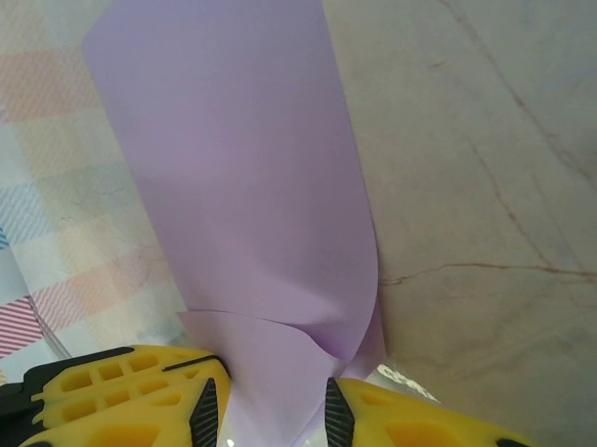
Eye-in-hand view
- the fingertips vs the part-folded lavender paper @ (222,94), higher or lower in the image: lower
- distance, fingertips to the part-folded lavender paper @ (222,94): 7 cm
